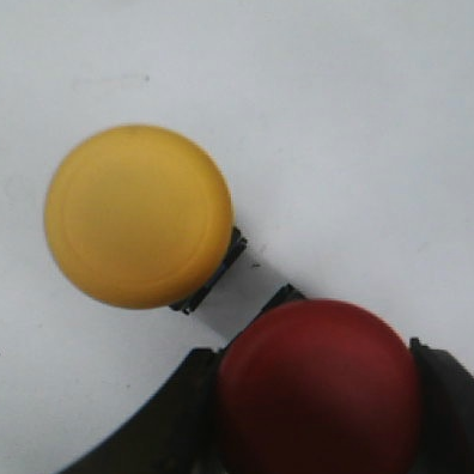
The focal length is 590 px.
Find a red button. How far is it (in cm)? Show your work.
Position in the image: (318, 408)
Opposite edges: (217, 411), (420, 411)
Apparent span = 420 - 217 = 203 px
Physical span ~ 3.8 cm
Depth = focal length * physical span / apparent span = 590 * 3.8 / 203 = 11.0 cm
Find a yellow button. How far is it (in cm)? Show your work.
Position in the image: (138, 216)
Opposite edges: (83, 291), (200, 147)
Apparent span = sqrt((200 - 83)**2 + (291 - 147)**2) = 186 px
Physical span ~ 3.8 cm
Depth = focal length * physical span / apparent span = 590 * 3.8 / 186 = 12.1 cm
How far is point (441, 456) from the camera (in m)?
0.10
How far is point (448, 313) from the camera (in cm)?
20.4
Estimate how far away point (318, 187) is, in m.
0.20
